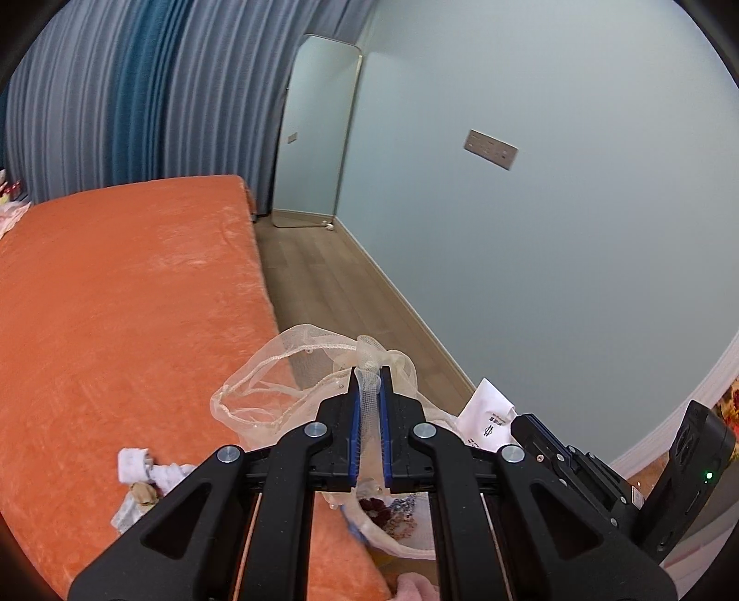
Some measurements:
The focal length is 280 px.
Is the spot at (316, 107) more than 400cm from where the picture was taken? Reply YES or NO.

NO

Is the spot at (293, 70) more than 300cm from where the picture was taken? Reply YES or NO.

NO

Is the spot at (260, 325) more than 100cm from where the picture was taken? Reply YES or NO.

NO

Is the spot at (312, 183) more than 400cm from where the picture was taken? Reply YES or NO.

NO

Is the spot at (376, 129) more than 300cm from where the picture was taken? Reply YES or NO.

NO

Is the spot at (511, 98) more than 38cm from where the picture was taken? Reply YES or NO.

YES

